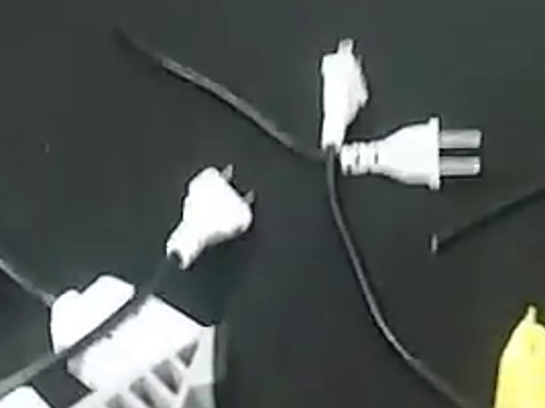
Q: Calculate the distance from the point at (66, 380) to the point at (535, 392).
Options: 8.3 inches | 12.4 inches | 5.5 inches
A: 8.3 inches
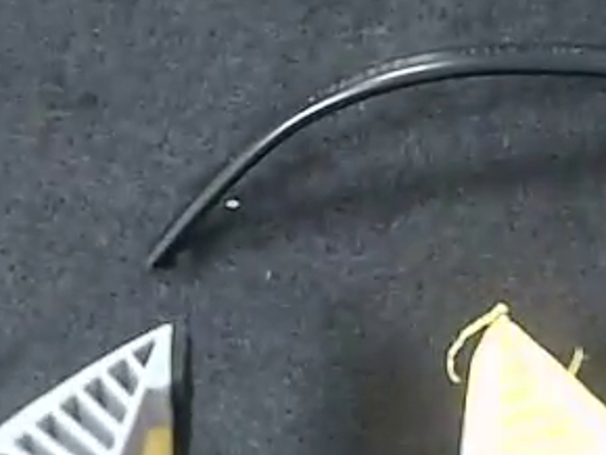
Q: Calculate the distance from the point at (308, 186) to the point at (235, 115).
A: 0.7 inches
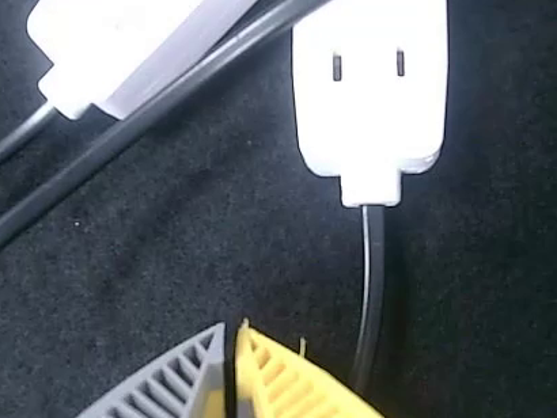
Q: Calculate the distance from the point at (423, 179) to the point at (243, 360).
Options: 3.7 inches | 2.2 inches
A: 2.2 inches
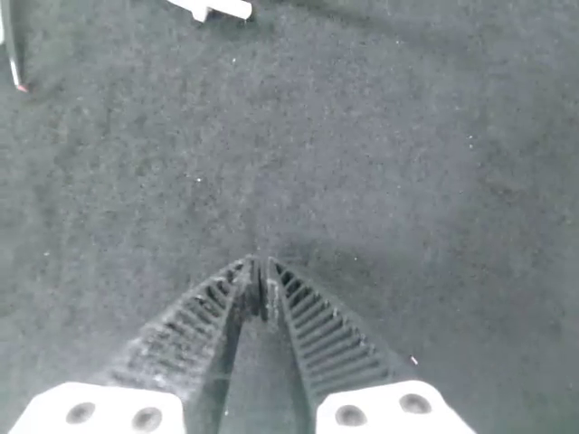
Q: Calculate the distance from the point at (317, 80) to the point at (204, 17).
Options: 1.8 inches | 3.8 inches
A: 1.8 inches
